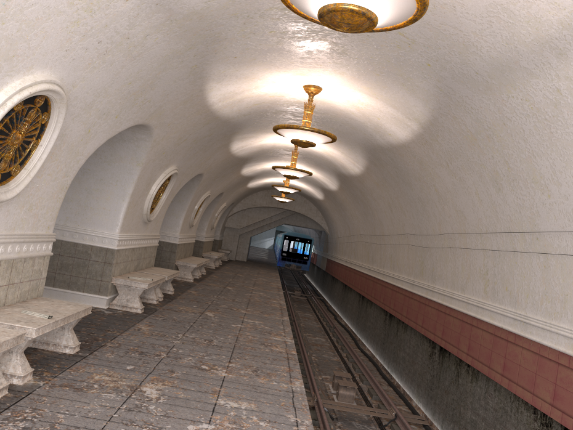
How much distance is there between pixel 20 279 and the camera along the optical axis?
5606mm

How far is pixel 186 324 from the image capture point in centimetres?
872

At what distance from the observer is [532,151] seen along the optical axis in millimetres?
5668

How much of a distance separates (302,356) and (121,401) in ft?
26.1

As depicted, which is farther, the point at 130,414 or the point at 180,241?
the point at 180,241

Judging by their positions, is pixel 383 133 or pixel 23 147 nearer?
pixel 23 147

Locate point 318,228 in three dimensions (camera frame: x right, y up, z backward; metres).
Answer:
(1.75, -0.76, -30.13)

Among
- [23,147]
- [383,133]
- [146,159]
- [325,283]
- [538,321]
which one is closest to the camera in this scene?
[23,147]

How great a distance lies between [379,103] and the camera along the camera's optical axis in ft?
26.8

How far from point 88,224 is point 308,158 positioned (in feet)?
25.7

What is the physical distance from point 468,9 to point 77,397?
185 inches

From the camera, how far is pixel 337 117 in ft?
32.7

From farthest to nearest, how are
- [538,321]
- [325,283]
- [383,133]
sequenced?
[325,283] → [383,133] → [538,321]

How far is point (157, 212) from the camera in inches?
433

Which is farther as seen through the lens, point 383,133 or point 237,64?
point 383,133

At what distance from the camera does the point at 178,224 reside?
1496cm

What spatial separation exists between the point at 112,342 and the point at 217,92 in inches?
151

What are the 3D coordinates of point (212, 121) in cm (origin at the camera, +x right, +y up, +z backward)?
(-130, 166, -963)

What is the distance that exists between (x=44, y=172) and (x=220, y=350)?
129 inches

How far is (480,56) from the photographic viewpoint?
17.1 ft

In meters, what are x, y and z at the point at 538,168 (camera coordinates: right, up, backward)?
(2.62, 0.48, -5.70)

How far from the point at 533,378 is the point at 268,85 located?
5.38 meters

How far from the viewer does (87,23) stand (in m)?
4.39
